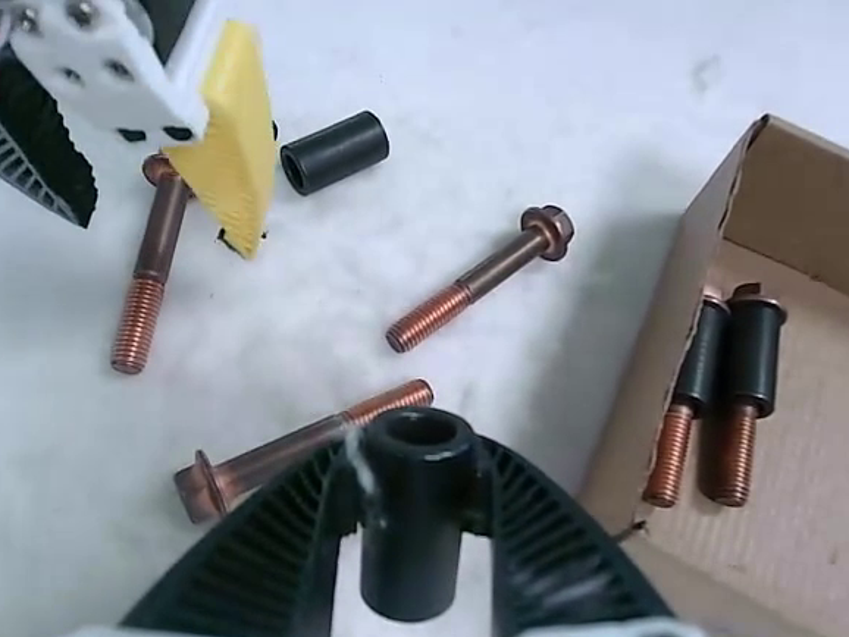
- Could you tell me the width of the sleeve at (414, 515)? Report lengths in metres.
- about 0.021 m
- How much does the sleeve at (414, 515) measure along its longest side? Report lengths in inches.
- about 1.6 in
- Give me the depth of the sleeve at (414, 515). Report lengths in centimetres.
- about 11.8 cm
